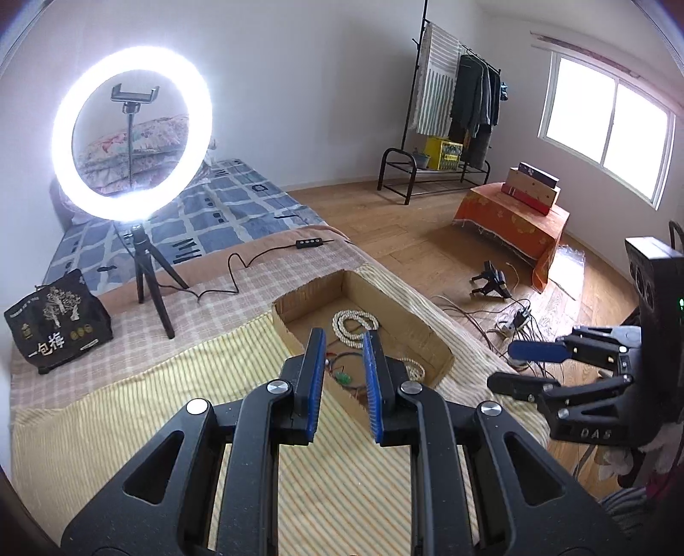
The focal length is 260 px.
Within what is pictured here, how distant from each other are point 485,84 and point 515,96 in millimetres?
1125

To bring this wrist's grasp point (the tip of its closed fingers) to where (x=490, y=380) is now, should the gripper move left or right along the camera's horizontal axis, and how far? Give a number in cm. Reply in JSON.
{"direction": "right", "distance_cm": 10.7}

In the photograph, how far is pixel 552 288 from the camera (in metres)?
1.24

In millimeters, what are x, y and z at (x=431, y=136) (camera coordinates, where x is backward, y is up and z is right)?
(-2000, 1170, 769)

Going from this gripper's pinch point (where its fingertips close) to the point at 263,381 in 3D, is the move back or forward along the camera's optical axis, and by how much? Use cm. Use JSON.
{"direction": "forward", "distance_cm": 22.1}

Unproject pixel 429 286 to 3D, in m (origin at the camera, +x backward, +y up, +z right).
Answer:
(-1.133, -0.071, 0.385)

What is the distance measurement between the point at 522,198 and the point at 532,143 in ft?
5.01

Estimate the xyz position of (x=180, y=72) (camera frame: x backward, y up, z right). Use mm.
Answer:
(-219, 257, -212)

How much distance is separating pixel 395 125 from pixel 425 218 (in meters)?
0.99

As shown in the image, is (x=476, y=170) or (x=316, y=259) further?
(x=476, y=170)

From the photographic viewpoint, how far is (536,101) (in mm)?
1944

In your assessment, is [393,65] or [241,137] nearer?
[241,137]

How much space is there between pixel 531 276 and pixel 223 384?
1.65m

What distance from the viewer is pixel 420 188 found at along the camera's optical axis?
2.22m

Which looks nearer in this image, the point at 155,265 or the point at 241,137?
the point at 155,265

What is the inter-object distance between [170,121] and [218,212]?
1.638 feet

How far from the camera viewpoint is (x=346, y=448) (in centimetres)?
28.7

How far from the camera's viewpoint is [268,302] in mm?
491

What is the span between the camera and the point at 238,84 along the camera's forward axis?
1189 mm

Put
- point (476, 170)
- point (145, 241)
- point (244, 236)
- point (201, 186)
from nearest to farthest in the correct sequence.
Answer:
point (145, 241) → point (244, 236) → point (201, 186) → point (476, 170)

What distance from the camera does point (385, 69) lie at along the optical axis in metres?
1.66

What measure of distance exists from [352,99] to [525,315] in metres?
1.81

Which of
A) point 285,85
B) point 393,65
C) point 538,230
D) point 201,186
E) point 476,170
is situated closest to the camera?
point 201,186

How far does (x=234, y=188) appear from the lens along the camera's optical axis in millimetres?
1015

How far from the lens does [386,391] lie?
7.8cm

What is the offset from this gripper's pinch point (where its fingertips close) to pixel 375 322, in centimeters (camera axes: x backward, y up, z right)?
(-32.9, -5.8, 5.8)

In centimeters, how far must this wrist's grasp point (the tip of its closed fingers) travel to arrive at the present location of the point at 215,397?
30.1
